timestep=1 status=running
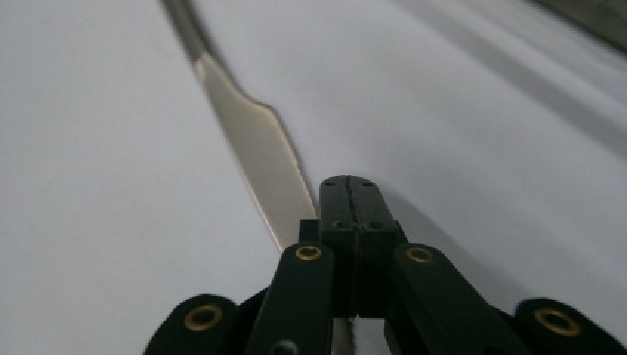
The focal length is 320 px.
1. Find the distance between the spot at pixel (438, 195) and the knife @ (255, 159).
Approx. 6.6 cm
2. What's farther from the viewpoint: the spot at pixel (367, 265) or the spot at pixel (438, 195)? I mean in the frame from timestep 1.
The spot at pixel (438, 195)
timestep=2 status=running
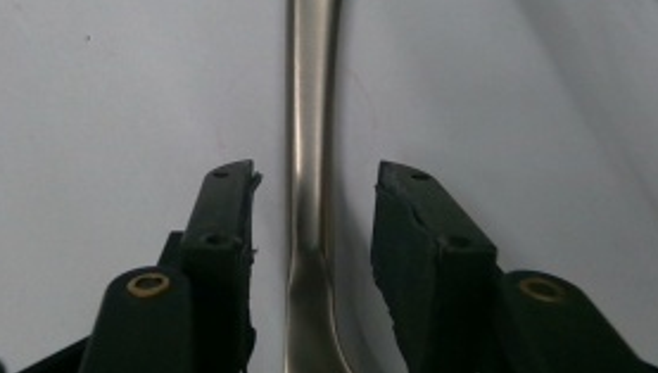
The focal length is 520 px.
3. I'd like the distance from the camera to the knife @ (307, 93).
Approx. 12.8 cm
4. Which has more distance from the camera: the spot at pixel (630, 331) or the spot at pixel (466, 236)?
The spot at pixel (630, 331)
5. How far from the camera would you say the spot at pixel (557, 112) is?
Approx. 13.0 cm
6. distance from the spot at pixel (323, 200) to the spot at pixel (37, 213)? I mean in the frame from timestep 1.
Approx. 12.7 cm
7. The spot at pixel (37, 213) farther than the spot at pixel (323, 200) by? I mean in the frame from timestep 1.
Approx. 4.9 cm
